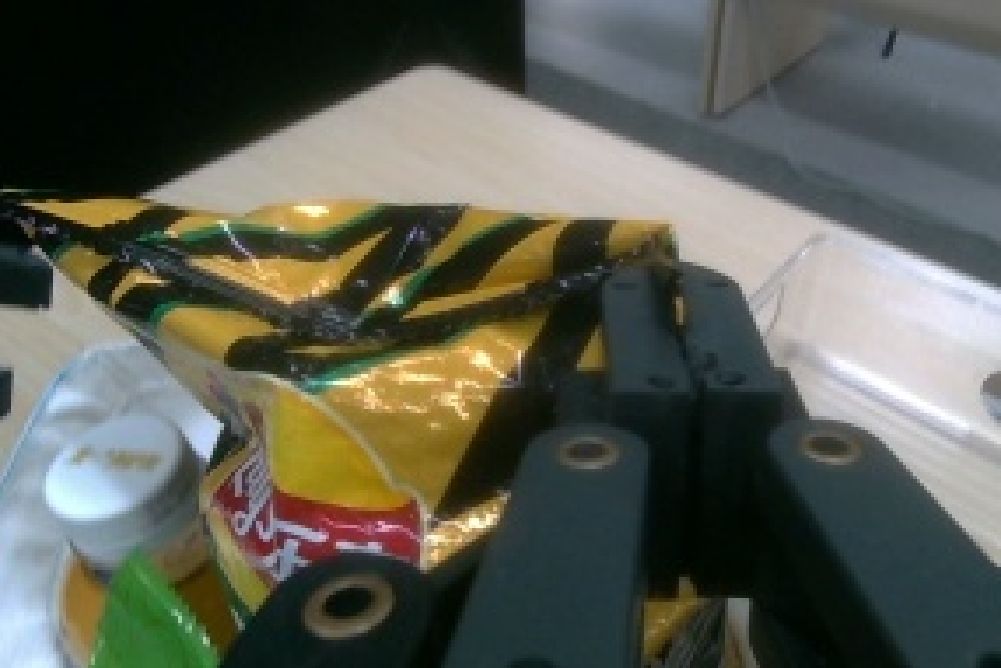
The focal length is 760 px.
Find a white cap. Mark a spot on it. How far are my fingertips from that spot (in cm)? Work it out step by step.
Where the fingertips would meet: pixel (654, 322), depth ≈ 11.2 cm
White cap: pixel (124, 477), depth ≈ 16.5 cm
Ahead = object depth - fingertip depth = 16.5 - 11.2 = 5.3 cm
Right of the fingertips ≈ -11.1 cm
Down from the fingertips ≈ 3.7 cm
Total distance = √(ahead² + right² + down²) = √(5.3² + (-11.1)² + 3.7²) = 12.8 cm
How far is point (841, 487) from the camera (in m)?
0.065
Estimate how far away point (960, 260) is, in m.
1.479
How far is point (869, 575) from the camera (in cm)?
5.5
